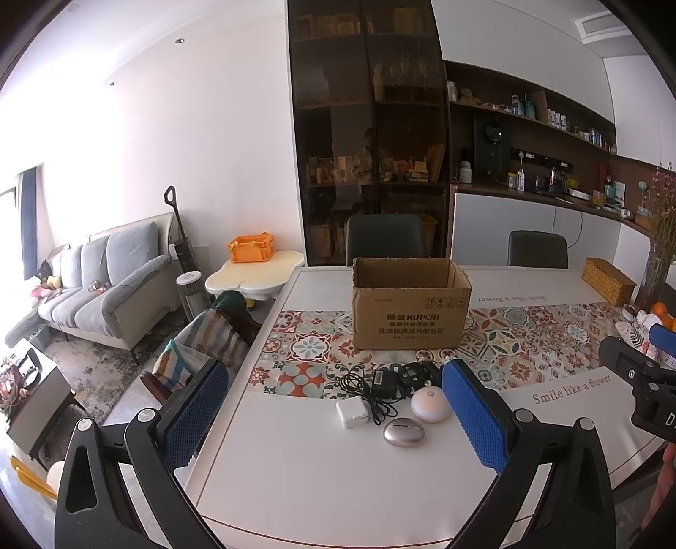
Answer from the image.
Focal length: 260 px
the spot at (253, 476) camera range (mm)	298
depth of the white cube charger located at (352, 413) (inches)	14.8
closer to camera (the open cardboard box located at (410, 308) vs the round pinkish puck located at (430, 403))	round pinkish puck
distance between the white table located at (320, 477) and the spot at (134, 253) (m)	2.303
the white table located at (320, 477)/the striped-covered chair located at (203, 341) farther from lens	striped-covered chair
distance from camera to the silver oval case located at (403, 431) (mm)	336
